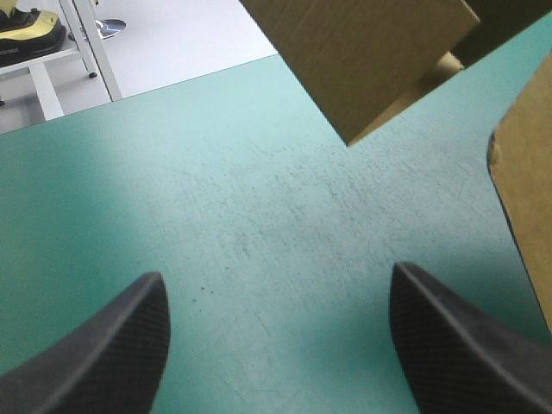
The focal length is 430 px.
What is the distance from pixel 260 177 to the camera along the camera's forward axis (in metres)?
0.52

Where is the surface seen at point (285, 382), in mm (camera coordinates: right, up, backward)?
(10, -148, -324)

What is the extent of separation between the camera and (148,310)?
0.336 feet

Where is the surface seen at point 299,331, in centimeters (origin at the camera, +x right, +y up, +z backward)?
(2.2, -12.1, -35.4)

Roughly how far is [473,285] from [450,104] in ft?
1.00

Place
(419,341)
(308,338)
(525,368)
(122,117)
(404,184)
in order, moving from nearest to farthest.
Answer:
(525,368), (419,341), (308,338), (404,184), (122,117)

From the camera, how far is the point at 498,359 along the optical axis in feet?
0.23

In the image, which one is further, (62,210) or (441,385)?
(62,210)

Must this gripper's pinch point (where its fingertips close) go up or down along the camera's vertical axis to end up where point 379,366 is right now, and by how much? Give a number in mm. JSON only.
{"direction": "down", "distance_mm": 106}

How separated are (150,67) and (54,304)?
8.335ft

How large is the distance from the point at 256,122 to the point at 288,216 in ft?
0.67

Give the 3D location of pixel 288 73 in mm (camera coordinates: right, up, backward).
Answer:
(26, 189, -719)

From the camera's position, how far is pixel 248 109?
0.65m

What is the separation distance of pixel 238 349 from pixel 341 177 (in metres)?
0.23

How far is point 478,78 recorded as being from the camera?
63.8 centimetres

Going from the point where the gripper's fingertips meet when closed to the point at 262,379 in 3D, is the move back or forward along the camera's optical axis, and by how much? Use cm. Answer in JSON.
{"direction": "forward", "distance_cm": 20.7}

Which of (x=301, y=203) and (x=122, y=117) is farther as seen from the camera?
(x=122, y=117)

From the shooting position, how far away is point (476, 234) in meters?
0.41

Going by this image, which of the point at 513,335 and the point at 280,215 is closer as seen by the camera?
the point at 513,335

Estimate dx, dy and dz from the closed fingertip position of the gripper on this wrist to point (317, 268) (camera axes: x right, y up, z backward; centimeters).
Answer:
(4.1, -4.6, -28.1)

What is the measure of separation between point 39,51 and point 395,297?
3.26 m

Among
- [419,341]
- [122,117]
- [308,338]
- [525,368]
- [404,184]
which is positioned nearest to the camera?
[525,368]

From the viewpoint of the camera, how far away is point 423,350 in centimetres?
9.7

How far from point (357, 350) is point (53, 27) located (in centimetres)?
317.8

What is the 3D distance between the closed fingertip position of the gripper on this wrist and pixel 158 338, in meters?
0.03

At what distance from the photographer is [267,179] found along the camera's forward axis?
0.51 meters

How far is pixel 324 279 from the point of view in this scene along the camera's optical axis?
392mm
